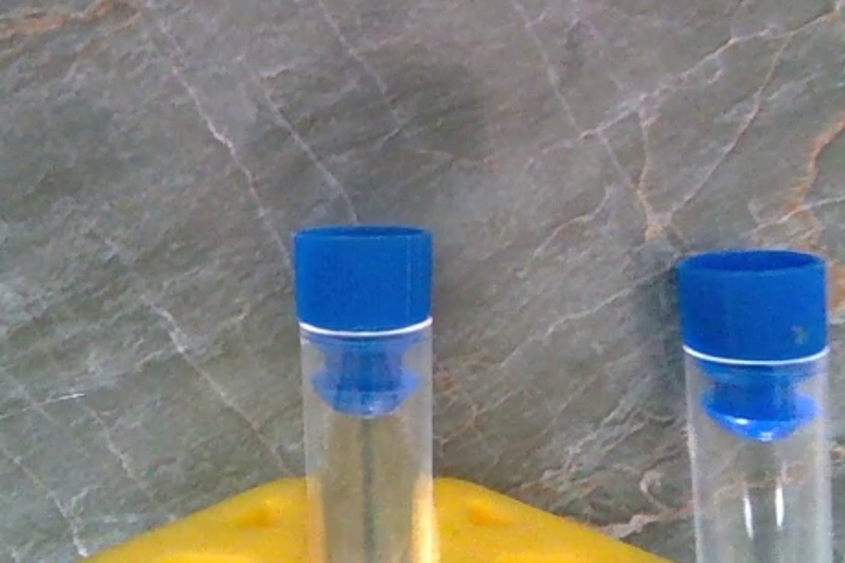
Judging by the image, how wide do you think the blue cap at (x=750, y=304) is? -> Probably around 1.6 centimeters.
Say the depth of the blue-capped test tube at (x=361, y=276). -> It's 7.8 centimeters away.
Guess how far the blue cap at (x=750, y=304) is from the lens. -> The depth is 8.1 centimeters.
